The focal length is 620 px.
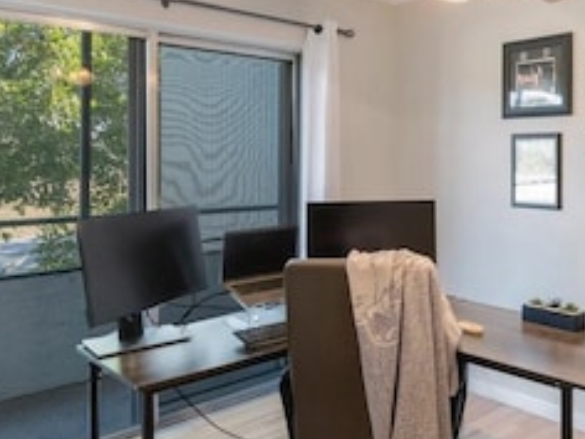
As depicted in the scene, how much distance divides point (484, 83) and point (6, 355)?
288 centimetres

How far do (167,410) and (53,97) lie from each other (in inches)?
67.1

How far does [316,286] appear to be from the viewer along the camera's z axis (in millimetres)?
2023

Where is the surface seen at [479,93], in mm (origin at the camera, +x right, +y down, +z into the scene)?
(1104, -743, 3431)

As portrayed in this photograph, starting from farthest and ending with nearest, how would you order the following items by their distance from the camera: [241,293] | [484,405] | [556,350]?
[484,405], [241,293], [556,350]

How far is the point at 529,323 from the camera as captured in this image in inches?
89.7

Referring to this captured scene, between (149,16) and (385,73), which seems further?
(385,73)

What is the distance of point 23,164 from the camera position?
3292 millimetres

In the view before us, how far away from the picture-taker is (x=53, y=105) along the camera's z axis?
10.7 ft

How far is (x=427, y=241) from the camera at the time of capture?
2.83 metres

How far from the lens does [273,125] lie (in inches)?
153

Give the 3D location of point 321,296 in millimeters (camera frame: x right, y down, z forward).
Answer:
(115, 235, 2026)

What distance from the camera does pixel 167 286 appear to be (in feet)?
8.69

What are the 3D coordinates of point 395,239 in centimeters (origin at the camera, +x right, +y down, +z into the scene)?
(49, 9, 282)

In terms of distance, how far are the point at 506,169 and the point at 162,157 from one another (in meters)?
1.83

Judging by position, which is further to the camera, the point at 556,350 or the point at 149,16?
the point at 149,16

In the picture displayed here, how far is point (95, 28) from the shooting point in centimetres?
316

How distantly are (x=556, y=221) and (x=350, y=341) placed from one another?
162cm

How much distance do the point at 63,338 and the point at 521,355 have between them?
2.61 m

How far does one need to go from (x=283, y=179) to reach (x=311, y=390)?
1.97 metres

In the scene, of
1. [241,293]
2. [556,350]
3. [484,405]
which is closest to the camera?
[556,350]

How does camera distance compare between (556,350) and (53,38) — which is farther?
(53,38)

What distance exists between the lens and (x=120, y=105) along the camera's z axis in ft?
11.0
